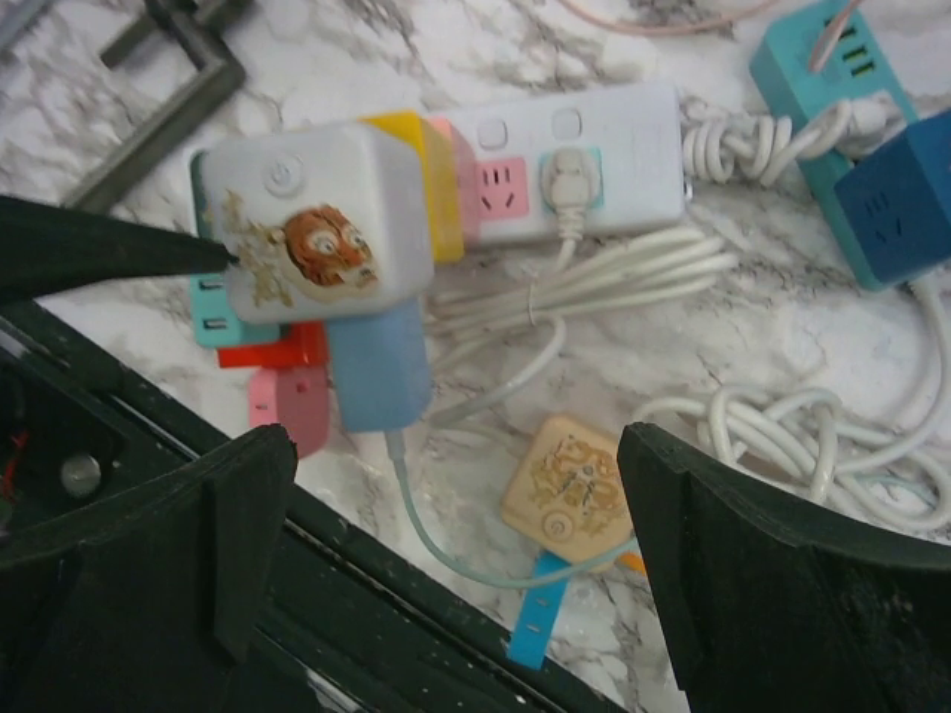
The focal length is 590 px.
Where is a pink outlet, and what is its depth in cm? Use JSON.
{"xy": [502, 178], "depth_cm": 33.3}
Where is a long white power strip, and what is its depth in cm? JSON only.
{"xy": [626, 125], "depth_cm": 32.0}
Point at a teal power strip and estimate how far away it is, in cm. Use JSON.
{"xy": [856, 70], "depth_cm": 30.8}
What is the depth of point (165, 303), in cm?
40.4
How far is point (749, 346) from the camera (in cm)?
33.5
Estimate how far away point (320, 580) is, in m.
0.370
